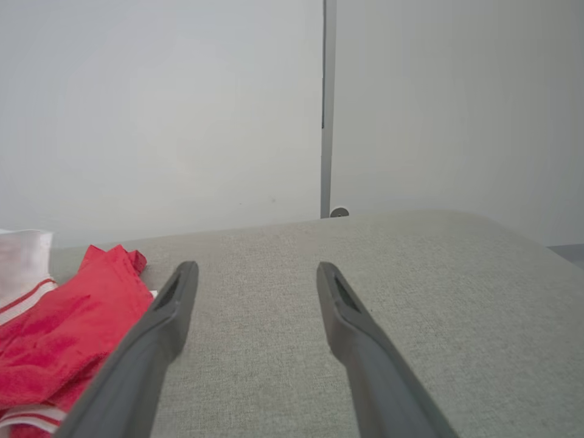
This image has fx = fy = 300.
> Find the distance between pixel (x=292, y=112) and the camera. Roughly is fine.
approximately 0.55 metres
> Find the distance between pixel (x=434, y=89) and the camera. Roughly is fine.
approximately 0.59 metres
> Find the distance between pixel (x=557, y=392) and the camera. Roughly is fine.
approximately 0.20 metres
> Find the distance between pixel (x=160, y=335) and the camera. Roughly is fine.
approximately 0.08 metres
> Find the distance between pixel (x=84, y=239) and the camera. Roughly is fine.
approximately 0.58 metres
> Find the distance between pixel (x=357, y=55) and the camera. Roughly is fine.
approximately 0.54 metres
